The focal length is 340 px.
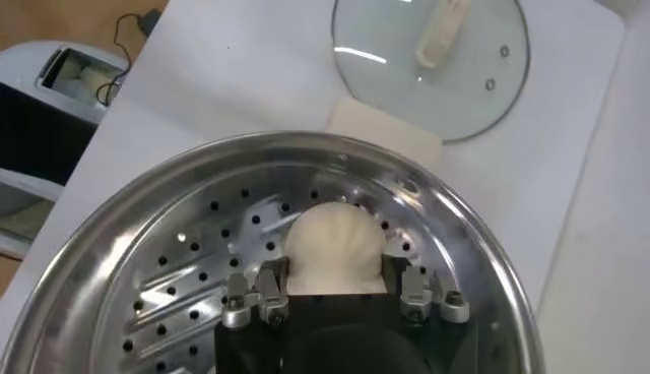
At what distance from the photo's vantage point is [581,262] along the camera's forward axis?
0.441 m

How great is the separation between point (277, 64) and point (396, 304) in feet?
1.153

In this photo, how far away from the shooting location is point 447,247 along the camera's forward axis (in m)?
0.273

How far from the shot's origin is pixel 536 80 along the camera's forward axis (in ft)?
1.517

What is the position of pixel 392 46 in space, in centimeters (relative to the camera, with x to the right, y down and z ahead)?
(8.4, -19.0, 44.2)

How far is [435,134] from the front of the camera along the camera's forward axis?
1.387 ft

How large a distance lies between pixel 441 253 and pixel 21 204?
112.4cm

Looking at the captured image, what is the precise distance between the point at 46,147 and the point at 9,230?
31.2 centimetres

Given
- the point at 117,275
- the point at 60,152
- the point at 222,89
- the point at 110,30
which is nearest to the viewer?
the point at 117,275

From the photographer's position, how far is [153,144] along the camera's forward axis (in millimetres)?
398

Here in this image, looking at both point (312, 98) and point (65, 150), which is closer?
point (312, 98)

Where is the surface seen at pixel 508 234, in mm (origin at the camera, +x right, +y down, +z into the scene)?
(227, 55, 423)

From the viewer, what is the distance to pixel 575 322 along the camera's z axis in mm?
431

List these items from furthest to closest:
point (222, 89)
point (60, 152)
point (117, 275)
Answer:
point (60, 152) → point (222, 89) → point (117, 275)

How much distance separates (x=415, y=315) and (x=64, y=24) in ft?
4.264

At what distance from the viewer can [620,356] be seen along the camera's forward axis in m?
0.433

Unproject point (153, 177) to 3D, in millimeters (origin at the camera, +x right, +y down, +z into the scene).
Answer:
(-128, -10, 245)

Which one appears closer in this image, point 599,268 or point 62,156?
point 599,268

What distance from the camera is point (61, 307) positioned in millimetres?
234

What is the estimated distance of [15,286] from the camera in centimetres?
36.4

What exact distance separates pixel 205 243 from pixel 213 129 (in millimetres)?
188

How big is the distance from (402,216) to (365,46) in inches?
10.40

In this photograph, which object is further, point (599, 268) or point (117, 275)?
point (599, 268)
